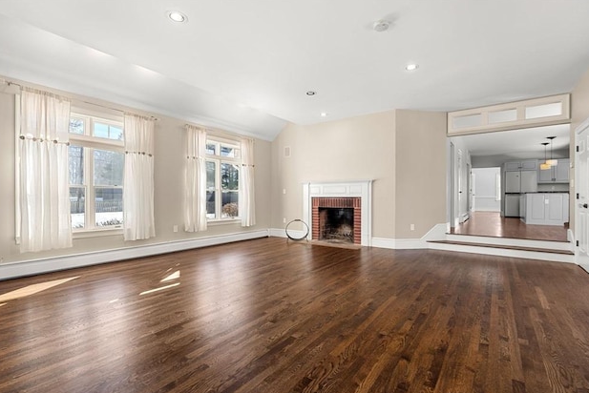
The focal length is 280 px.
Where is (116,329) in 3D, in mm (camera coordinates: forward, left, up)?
(2392, 1505, -1131)

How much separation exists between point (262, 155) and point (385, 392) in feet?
22.9

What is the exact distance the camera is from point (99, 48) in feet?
11.5

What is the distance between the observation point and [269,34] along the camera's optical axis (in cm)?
322

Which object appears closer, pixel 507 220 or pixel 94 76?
pixel 94 76

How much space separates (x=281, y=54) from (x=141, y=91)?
2.92 meters

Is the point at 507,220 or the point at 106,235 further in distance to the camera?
the point at 507,220

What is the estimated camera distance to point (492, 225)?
308 inches

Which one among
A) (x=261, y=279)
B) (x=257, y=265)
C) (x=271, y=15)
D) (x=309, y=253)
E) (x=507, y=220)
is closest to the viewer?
(x=271, y=15)

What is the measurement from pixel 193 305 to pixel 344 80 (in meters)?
3.85

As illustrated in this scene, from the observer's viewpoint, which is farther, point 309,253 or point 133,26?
point 309,253

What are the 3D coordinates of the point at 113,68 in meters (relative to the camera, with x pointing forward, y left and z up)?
(4.49, 2.86, 2.02)

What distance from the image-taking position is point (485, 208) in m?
14.2

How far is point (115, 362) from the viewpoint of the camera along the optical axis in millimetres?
1891

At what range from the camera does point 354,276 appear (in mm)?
3982

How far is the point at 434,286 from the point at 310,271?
1693 mm

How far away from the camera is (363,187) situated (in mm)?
6398

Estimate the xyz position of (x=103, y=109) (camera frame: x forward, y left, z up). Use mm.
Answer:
(4844, 3252, 1486)

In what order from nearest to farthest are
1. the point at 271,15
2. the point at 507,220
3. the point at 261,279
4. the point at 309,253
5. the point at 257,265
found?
the point at 271,15
the point at 261,279
the point at 257,265
the point at 309,253
the point at 507,220

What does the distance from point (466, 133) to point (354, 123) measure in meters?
2.32

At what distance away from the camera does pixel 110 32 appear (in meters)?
3.18

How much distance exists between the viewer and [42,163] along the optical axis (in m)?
4.07

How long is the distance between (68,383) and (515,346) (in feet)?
9.90
